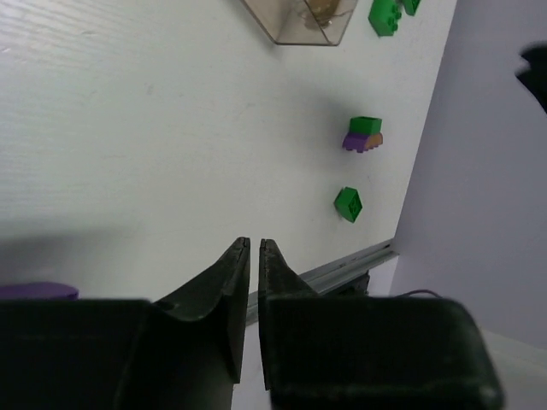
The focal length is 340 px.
Operator: Suppose the green brick near (367, 125) was the goal and the gripper had been traveling to the right as the camera sees it. Has it overshot or stopped short?
A) stopped short B) overshot
Robot: A
Operator: If you spun the picture half a turn, which of the green brick near (367, 125) or the small green lego near (348, 205) would sit higher in the frame?
A) the green brick B) the small green lego
Robot: B
Operator: Scanning the gripper left-to-right across the camera view, does it line up with the small green lego near (348, 205) after or before crossing where it is now?
A) before B) after
Robot: B
Operator: With pixel columns counted from the left edge, is the green brick near (367, 125)'s column minus the centre column positive or negative?
A) positive B) negative
Robot: A
